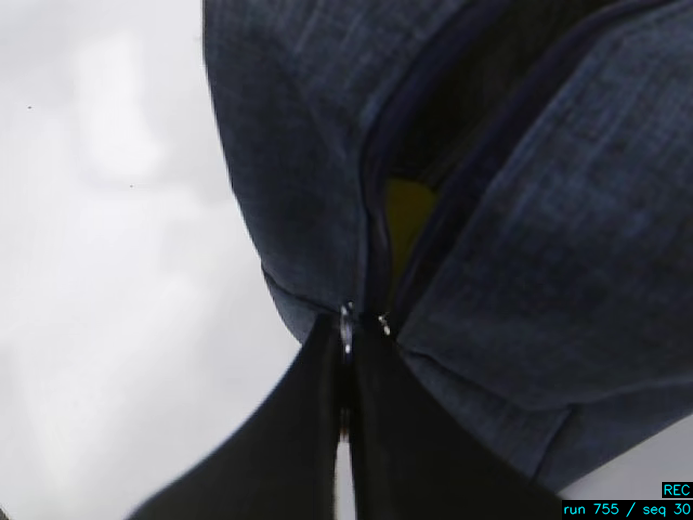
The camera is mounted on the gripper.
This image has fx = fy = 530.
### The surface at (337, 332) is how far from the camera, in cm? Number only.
10.6

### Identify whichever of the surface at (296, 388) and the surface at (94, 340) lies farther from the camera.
surface at (94, 340)

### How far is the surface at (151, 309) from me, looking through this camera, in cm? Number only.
26.9

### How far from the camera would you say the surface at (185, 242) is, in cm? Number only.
28.8

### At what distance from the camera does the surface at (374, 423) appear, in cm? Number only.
7.7

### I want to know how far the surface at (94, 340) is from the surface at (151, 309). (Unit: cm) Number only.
3.0

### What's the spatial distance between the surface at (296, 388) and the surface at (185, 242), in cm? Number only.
21.8

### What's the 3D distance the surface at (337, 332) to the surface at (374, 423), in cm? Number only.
3.1

